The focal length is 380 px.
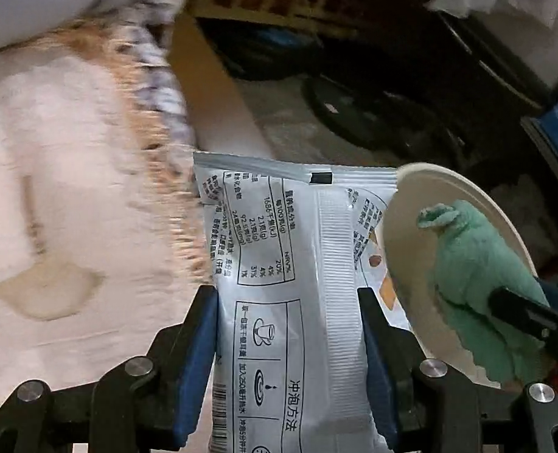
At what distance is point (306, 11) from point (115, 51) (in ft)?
2.959

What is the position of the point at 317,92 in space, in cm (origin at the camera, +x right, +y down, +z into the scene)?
(12.8, -44.4, 118.3)

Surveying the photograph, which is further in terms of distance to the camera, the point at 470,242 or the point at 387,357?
the point at 470,242

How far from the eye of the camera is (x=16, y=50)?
0.821ft

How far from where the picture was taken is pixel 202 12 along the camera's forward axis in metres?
0.857

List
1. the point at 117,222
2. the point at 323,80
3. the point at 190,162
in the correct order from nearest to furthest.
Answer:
the point at 117,222 → the point at 190,162 → the point at 323,80

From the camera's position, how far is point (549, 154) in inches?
30.81

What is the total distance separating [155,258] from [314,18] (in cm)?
106.2

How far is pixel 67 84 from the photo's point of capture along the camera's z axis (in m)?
0.250

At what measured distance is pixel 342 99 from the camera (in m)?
1.209

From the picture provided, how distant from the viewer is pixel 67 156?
0.745 ft

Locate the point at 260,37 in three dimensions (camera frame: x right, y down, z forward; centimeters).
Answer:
(-5.7, -55.3, 100.3)

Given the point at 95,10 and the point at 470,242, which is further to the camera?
the point at 95,10

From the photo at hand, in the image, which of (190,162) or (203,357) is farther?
(190,162)

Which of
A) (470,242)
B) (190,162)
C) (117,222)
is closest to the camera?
(470,242)

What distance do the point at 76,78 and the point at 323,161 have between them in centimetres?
86.4

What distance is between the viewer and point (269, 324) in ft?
0.356

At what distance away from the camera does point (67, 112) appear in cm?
24.0

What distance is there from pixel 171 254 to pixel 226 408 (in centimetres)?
13.1

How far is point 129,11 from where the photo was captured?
0.974 ft

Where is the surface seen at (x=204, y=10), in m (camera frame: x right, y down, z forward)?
(-0.198, -0.564, 0.854)

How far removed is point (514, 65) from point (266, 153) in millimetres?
986
